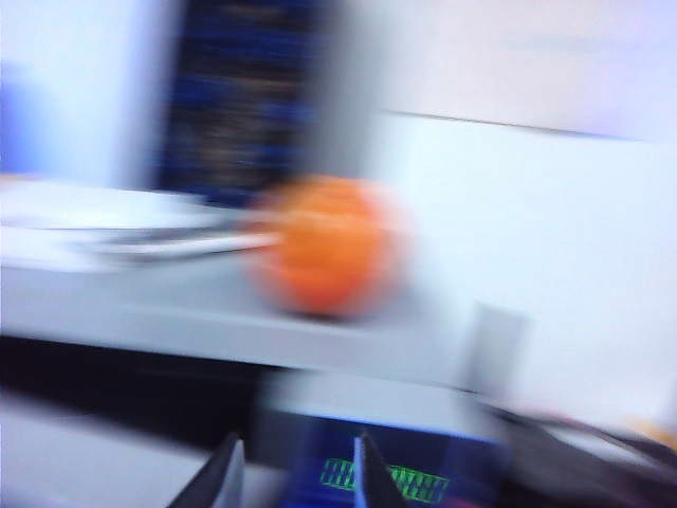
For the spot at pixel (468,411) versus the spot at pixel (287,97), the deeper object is the spot at pixel (287,97).
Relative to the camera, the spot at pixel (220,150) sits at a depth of 0.658 m.
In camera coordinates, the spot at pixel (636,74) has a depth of 0.548 m.
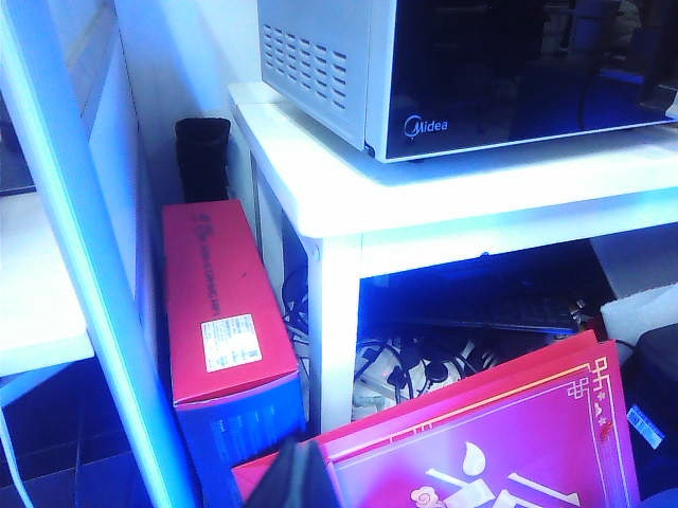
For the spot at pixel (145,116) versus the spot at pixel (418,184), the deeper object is the spot at pixel (145,116).
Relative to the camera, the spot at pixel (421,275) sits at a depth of 0.873 m.
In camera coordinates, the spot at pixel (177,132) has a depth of 0.877 m.
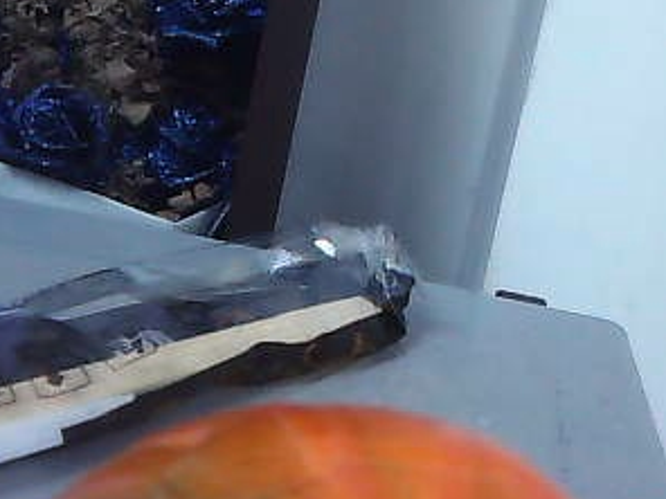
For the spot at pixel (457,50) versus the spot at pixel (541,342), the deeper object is the spot at pixel (457,50).
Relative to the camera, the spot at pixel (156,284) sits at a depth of 0.257 m.
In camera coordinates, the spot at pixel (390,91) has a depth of 0.612 m.
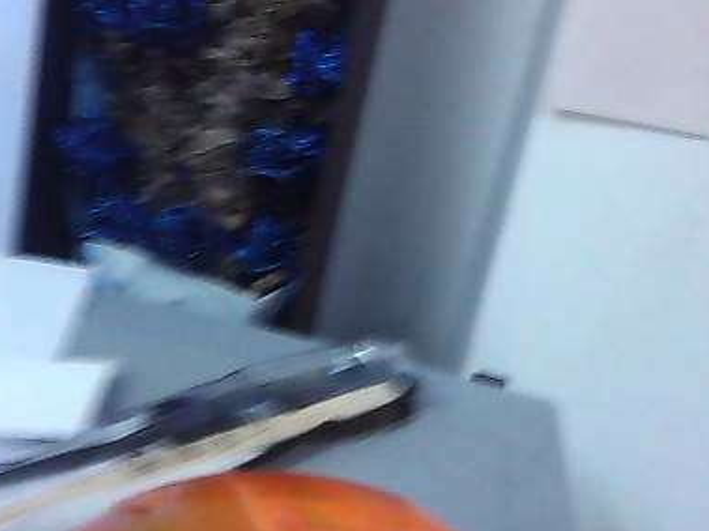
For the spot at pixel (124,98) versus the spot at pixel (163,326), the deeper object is the spot at pixel (124,98).
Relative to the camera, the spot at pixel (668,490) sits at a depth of 0.554 m.
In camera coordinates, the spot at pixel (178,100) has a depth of 0.587 m.
